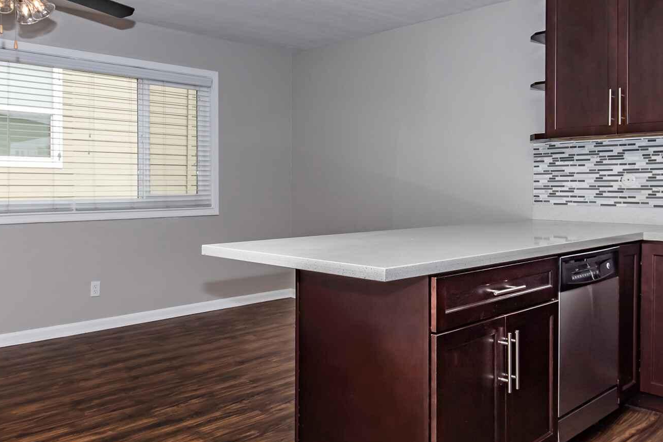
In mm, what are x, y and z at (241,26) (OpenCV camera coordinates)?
(-728, -1589, 4887)

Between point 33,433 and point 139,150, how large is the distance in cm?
268

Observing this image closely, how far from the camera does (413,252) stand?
76.5 inches

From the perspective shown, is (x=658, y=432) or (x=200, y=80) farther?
(x=200, y=80)

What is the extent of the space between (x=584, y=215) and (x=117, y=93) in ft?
11.9

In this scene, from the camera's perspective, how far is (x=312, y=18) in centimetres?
465

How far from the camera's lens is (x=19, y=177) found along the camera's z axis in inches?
173

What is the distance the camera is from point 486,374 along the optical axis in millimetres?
1985

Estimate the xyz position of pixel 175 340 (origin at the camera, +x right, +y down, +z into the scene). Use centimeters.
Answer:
(-111, 85, 439)

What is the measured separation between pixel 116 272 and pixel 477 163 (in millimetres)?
2933

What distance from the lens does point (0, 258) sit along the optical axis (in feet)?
14.2

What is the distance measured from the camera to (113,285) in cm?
485

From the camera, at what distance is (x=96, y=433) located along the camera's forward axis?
111 inches

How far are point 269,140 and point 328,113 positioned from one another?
25.8 inches

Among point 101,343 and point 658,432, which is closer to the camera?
point 658,432

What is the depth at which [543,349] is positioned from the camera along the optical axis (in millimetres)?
2238

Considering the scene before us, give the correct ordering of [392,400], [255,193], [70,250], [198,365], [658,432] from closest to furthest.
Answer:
[392,400] → [658,432] → [198,365] → [70,250] → [255,193]

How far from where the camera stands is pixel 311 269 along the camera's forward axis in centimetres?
173

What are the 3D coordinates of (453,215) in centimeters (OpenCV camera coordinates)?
(94, -5, 455)

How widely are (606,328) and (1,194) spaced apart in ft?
13.0

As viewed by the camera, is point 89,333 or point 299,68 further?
point 299,68

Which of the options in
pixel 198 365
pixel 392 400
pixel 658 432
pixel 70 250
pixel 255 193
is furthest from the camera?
pixel 255 193

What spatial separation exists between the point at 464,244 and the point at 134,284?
3.47 metres
